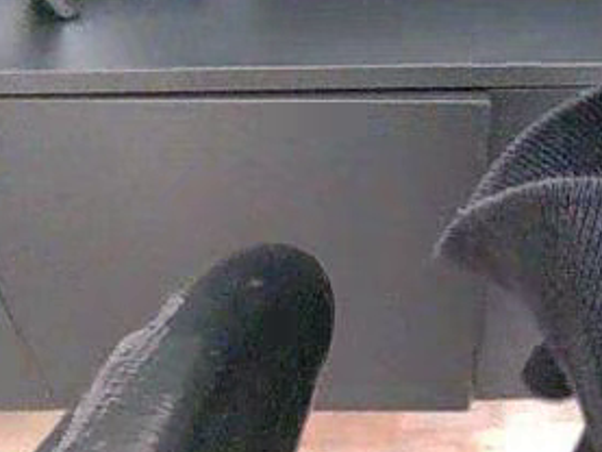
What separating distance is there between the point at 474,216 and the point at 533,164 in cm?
1.4

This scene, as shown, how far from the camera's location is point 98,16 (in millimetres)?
682

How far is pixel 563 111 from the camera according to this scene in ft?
0.392

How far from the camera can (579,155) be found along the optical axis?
4.62 inches

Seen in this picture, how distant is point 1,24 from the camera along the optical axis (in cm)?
68.8

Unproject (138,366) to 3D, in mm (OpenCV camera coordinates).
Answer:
(-13, 11, 71)

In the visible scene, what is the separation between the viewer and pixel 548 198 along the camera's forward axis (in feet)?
0.325

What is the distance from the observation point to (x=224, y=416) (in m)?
0.068

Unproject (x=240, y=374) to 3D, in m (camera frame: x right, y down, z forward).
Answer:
(-0.005, 0.012, 0.072)

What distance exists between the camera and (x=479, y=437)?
985mm

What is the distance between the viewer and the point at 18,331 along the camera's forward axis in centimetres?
78.4

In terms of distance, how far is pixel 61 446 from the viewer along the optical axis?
0.218ft

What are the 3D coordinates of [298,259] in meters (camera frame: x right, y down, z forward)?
(0.000, 0.004, 0.092)
